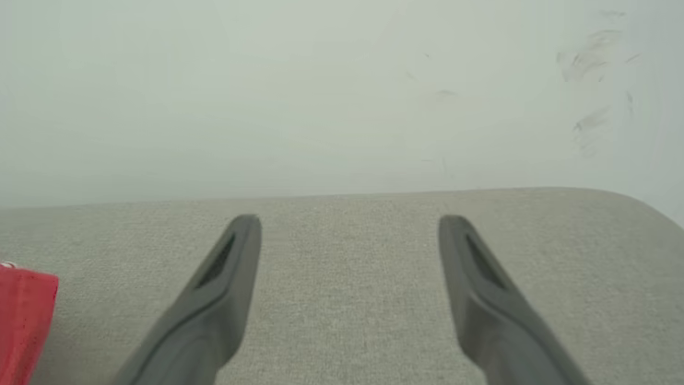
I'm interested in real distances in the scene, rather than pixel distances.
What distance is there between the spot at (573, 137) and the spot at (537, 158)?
5.6 cm
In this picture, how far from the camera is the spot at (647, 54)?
59.2 cm
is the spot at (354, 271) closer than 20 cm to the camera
No
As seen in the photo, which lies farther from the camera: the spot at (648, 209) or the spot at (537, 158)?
The spot at (537, 158)
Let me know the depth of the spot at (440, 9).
57.3 cm
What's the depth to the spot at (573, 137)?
64.5 cm
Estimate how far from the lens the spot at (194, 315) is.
8.1 cm
